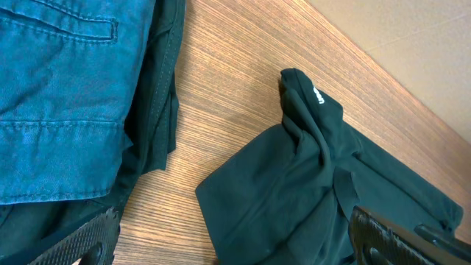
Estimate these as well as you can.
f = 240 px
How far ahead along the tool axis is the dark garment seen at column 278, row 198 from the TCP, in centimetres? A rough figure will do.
14 cm
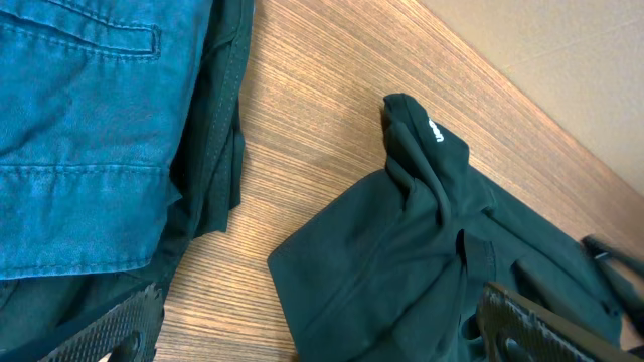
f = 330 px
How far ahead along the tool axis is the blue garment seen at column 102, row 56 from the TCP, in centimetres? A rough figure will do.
7 cm
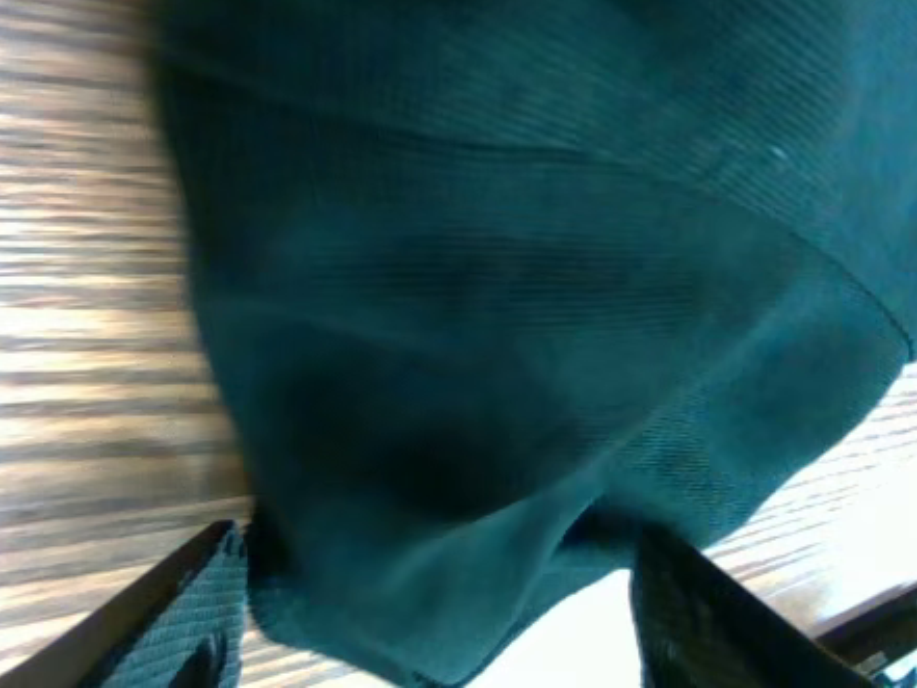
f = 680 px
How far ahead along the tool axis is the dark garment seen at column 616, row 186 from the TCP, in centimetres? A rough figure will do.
2 cm
